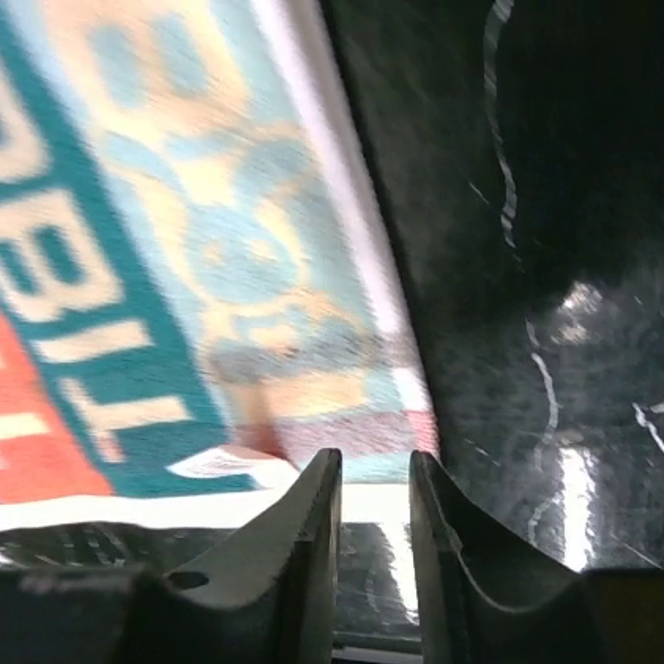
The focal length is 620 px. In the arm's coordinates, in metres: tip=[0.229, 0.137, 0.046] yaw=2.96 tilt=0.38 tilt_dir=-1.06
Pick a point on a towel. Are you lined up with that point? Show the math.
Towel: pixel (139, 300)
Going straight down, the gripper lands at: (409, 378)
Gap right in the image ≈ -0.081 m
Gap up in the image ≈ 0.020 m
Image right, in the arm's axes = (cos(yaw), sin(yaw)) = (cos(2.96), sin(2.96)) = (-0.984, 0.181)
Image up, in the arm's axes = (-sin(yaw), cos(yaw)) = (-0.181, -0.984)
Move = gap right · image right + gap up · image up = -0.081 · (-0.984, 0.181) + 0.020 · (-0.181, -0.984) = (0.076, -0.034) m
New position = tip + move = (0.229, 0.137) + (0.076, -0.034) = (0.305, 0.103) m
Length of the move = √(0.076² + (-0.034)²) = 0.083 m
Lined up (within 0.02 m)? 0.083 ≥ 0.02, so no
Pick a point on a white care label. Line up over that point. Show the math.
White care label: pixel (272, 472)
Going straight down, the gripper lands at: (409, 378)
Gap right in the image ≈ -0.046 m
Gap up in the image ≈ -0.042 m
Image right, in the arm's axes = (cos(yaw), sin(yaw)) = (cos(2.96), sin(2.96)) = (-0.984, 0.181)
Image up, in the arm's axes = (-sin(yaw), cos(yaw)) = (-0.181, -0.984)
Move = gap right · image right + gap up · image up = -0.046 · (-0.984, 0.181) + (-0.042) · (-0.181, -0.984) = (0.053, 0.033) m
New position = tip + move = (0.229, 0.137) + (0.053, 0.033) = (0.282, 0.170) m
Length of the move = √(0.053² + 0.033²) = 0.062 m
Lined up already (within 0.02 m)? 0.062 ≥ 0.02, so no
